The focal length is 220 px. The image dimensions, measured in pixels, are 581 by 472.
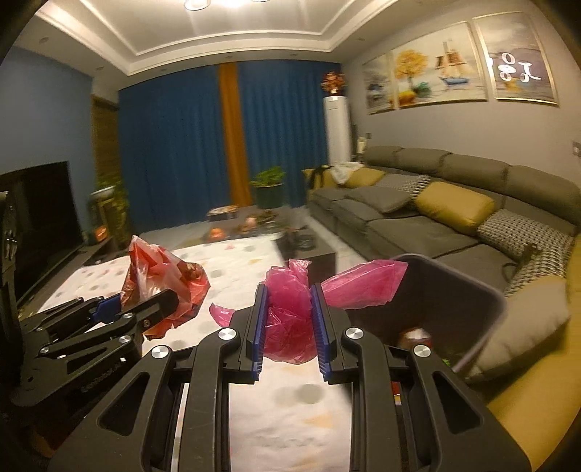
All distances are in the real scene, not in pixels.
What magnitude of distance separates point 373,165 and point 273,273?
279.6 centimetres

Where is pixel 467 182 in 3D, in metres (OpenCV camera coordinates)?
(1.364, -0.424, 1.277)

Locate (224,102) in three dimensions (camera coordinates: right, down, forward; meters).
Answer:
(-0.930, -1.936, 2.717)

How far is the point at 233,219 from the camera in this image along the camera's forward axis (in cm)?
166.7

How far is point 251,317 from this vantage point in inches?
3.60

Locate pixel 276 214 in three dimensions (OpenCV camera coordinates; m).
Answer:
(-0.058, -0.111, 1.053)

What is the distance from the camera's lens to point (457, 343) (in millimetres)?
264

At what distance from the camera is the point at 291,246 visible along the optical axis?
3.613 feet

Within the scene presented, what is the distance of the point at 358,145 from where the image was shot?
9.966ft

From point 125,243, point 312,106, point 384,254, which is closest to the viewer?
point 384,254

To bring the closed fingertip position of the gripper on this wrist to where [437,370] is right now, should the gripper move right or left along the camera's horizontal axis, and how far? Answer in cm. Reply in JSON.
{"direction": "right", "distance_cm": 4.9}

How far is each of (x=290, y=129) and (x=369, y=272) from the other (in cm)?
336.9

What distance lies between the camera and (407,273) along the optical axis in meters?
0.368

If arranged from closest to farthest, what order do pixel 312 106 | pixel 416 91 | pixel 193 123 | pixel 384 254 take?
pixel 384 254 < pixel 416 91 < pixel 193 123 < pixel 312 106

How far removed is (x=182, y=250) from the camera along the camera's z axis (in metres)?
0.640

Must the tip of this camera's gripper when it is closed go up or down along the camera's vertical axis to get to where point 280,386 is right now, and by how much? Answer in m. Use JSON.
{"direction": "down", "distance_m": 0.144}

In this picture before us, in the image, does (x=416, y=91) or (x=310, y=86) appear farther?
(x=310, y=86)

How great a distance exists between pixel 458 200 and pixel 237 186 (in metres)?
2.793

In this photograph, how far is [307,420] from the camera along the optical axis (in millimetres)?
182

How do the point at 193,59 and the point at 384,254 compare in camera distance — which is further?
the point at 193,59

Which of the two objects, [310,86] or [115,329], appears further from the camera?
[310,86]

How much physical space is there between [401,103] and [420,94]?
33.1 cm

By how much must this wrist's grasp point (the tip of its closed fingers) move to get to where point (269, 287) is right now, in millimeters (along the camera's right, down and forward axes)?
(-11, -10, -12)

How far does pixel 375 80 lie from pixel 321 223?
80.94 inches

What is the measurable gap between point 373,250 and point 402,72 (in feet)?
6.708

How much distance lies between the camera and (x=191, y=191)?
9.902ft

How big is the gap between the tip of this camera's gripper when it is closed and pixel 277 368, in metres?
0.185
